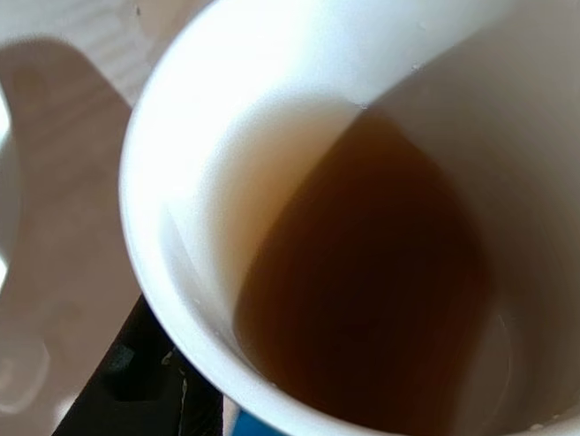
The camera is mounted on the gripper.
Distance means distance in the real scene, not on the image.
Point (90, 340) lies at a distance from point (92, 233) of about 4 cm.
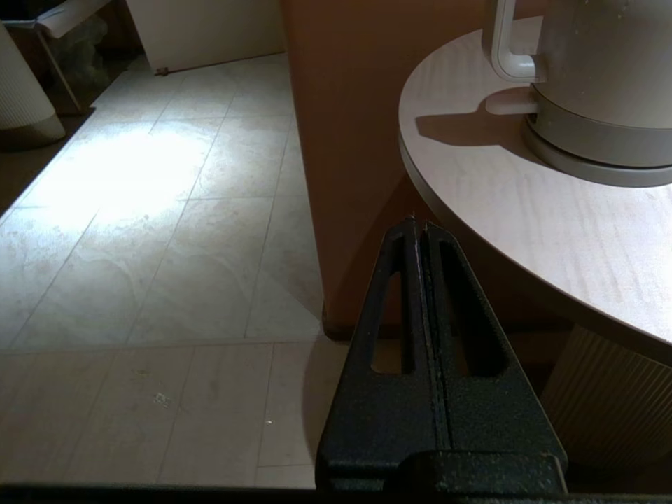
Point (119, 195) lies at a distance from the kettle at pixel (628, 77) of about 161 cm.
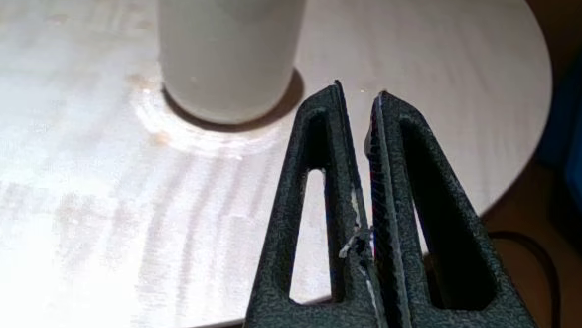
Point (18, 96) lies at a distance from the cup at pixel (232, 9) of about 14 cm.
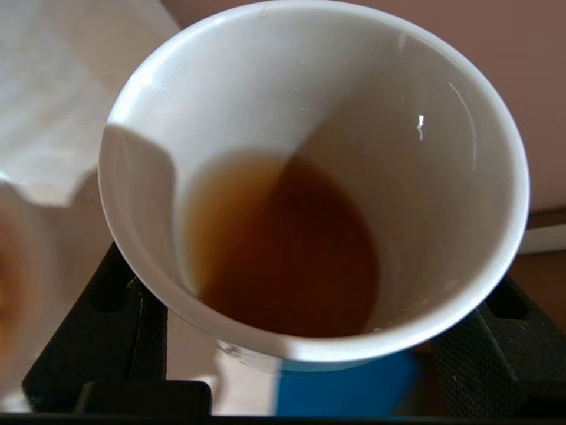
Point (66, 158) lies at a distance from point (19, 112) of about 4 cm.
